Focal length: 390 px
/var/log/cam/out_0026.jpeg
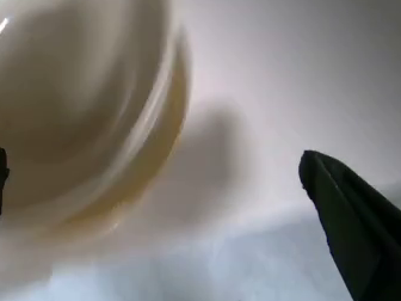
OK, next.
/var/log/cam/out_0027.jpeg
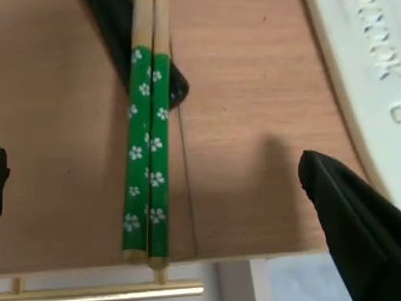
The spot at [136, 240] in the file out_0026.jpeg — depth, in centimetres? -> 19.0
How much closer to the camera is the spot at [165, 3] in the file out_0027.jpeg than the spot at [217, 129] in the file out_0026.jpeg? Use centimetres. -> 3.7
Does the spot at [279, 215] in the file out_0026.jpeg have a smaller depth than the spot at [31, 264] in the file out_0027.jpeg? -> No.
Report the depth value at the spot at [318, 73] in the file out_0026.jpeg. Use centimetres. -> 19.0
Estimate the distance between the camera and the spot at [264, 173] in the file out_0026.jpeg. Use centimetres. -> 18.3
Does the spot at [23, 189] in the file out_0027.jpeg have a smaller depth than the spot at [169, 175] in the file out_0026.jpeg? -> Yes.
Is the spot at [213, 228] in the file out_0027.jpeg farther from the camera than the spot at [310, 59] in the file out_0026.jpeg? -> No.
